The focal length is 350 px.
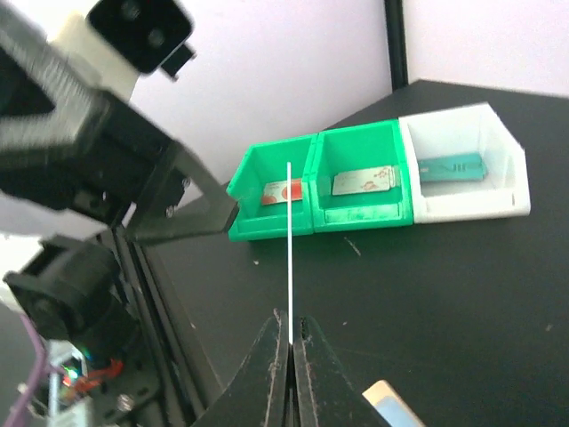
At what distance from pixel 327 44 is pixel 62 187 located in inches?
27.39

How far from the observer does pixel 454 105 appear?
2.196ft

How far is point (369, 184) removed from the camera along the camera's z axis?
527 millimetres

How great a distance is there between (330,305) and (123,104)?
0.949 ft

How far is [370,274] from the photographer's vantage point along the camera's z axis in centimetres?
40.0

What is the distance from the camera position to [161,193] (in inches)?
7.89

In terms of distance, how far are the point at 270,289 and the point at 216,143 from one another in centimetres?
38.0

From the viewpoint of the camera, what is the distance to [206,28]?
60.6 centimetres

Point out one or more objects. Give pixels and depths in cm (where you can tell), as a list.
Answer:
- red-blotched card (284,189)
- binned teal card (452,167): 50.0 cm
- pale card (364,180): 53.9 cm
- white bin (471,204): 38.9 cm

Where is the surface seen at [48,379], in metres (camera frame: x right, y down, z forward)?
(-0.276, 0.196, 0.408)

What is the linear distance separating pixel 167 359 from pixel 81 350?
90mm

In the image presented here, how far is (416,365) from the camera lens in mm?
304

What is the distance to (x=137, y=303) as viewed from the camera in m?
0.46

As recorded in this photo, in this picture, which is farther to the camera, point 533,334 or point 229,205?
point 533,334

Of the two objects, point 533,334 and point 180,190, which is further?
point 533,334

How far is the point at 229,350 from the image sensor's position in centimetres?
37.3

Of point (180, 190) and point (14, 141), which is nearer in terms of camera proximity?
point (14, 141)

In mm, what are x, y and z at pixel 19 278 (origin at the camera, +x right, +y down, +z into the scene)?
(-238, 59, 313)
